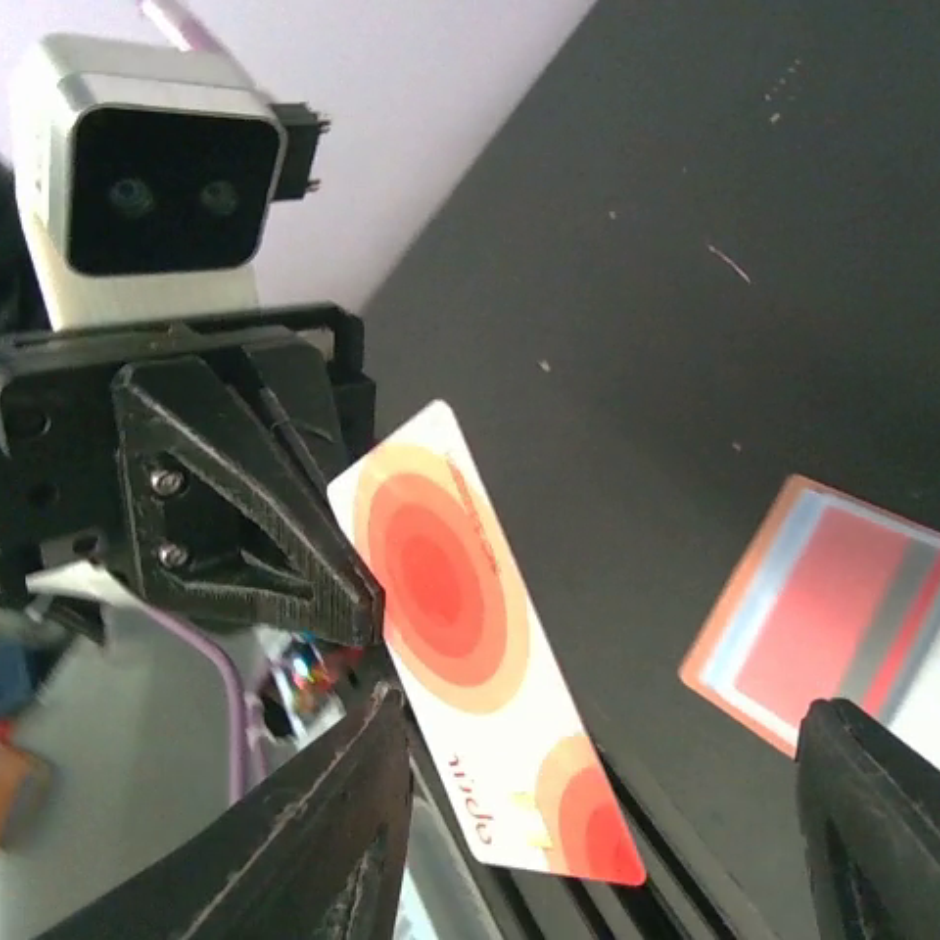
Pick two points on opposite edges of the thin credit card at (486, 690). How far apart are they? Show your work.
Actual span ≈ 8.4 cm
Edge pixels: (382, 443), (564, 875)
Span in the image = sqrt((564 - 382)^2 + (875 - 443)^2) = 469 px
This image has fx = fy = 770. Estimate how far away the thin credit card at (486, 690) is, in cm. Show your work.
Distance from the camera = focal length * actual span / span in the image = 770 * 8.4 / 469 = 13.8 cm
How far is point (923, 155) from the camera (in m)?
0.376
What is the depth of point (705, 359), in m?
0.407
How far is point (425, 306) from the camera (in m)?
0.598
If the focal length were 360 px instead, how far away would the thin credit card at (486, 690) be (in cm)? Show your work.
Distance from the camera = focal length * actual span / span in the image = 360 * 8.4 / 469 = 6.4 cm
